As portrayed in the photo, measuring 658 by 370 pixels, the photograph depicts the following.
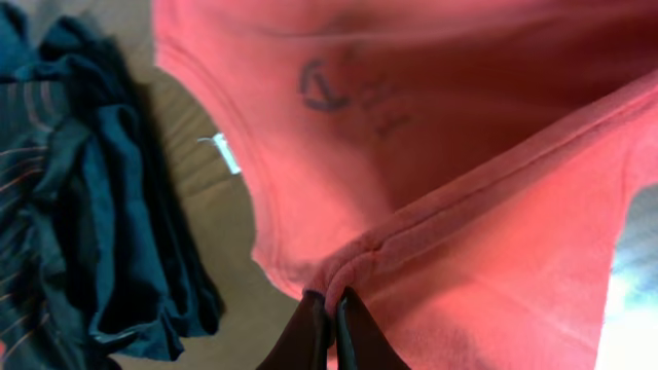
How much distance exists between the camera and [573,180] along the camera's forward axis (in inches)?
6.18

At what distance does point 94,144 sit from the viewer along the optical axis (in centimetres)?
23.0

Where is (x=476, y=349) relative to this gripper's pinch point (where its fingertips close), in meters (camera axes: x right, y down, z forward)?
(0.078, 0.053, 0.080)

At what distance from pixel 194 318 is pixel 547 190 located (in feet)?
0.829

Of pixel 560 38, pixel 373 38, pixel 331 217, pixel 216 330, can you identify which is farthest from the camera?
pixel 216 330

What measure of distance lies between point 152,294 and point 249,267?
0.070 metres

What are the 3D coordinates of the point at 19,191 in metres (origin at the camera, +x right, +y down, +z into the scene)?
(-0.202, 0.004, 0.213)

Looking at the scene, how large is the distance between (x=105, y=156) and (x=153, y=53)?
95 mm

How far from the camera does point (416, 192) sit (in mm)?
198

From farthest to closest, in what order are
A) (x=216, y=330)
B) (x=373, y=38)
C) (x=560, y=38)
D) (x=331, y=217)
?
(x=216, y=330) > (x=331, y=217) > (x=373, y=38) > (x=560, y=38)

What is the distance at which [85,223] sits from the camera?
0.242 m

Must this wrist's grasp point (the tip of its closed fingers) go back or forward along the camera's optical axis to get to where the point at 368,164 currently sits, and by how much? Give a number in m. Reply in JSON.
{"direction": "forward", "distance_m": 0.117}

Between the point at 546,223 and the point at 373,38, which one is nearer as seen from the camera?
the point at 546,223

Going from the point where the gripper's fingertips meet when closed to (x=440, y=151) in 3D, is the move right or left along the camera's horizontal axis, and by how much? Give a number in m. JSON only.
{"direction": "right", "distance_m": 0.064}

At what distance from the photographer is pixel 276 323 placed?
259 mm

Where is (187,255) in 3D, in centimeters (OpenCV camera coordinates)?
(-11.6, 5.6, 26.7)

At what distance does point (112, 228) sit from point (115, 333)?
0.227ft

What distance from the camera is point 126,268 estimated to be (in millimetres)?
234

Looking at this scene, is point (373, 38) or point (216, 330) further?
point (216, 330)

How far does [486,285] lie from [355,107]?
128mm

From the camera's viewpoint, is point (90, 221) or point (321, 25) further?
point (90, 221)

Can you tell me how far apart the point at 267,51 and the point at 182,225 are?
156 mm

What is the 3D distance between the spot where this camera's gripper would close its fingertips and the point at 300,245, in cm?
14.6

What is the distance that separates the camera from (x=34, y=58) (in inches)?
10.39

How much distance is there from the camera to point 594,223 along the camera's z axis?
0.165 m

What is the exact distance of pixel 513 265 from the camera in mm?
170

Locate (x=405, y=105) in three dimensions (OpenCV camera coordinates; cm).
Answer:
(4.5, -4.8, 20.1)
